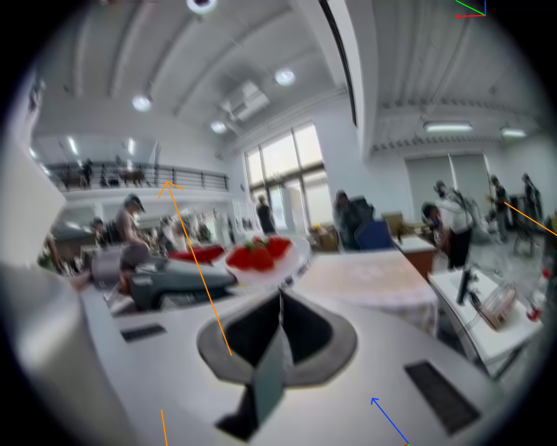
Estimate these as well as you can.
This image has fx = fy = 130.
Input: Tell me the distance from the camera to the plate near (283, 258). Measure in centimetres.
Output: Approx. 18 centimeters
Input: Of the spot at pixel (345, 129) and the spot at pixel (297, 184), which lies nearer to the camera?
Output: The spot at pixel (345, 129)
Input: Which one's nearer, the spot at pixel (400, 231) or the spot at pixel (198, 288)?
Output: The spot at pixel (198, 288)
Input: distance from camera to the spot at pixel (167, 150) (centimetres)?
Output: Approx. 380 centimeters
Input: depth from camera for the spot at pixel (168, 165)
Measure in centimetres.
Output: Approx. 388 centimeters
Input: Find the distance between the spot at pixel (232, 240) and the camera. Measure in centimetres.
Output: Approx. 557 centimeters
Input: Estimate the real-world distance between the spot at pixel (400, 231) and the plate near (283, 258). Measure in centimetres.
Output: Approx. 194 centimeters
